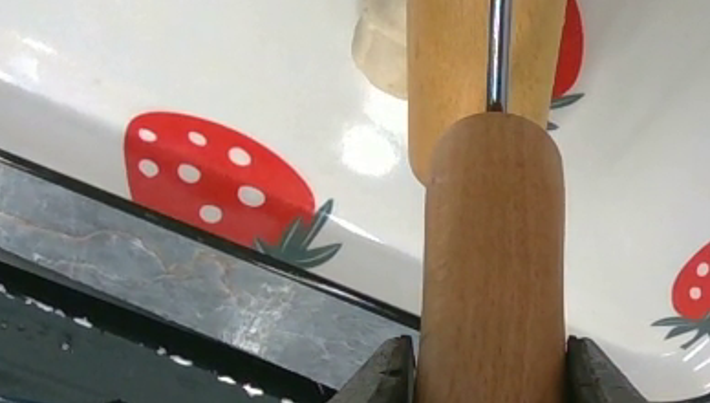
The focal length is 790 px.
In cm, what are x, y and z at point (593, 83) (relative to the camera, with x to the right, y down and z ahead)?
(7.9, -3.9, 25.4)

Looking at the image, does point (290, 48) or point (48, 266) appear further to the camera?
point (48, 266)

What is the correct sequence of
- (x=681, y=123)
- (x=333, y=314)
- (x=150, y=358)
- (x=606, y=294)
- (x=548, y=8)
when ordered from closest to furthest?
1. (x=548, y=8)
2. (x=681, y=123)
3. (x=606, y=294)
4. (x=333, y=314)
5. (x=150, y=358)

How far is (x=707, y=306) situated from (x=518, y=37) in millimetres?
176

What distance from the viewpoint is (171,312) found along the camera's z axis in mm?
337

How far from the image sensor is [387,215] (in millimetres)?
296

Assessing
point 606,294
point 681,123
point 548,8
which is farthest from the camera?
point 606,294

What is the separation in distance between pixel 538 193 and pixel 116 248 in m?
0.214

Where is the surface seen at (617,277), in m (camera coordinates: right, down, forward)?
(0.103, 0.030, 0.299)

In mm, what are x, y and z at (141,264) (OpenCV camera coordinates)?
(-80, 25, 324)

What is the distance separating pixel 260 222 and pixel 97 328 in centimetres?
9.4

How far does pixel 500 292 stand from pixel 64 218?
0.225 meters

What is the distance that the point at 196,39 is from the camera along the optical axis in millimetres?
264

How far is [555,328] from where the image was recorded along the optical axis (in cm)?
12.9

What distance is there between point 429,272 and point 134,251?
20.1 cm

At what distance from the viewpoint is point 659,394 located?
32.3 cm

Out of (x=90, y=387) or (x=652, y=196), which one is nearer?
(x=652, y=196)

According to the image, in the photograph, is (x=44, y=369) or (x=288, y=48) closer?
(x=288, y=48)

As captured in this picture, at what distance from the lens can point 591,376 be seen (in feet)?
0.373

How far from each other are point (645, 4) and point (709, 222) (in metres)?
0.091

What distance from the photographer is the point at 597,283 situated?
0.989ft

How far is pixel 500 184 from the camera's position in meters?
0.146

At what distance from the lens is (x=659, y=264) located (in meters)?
0.293
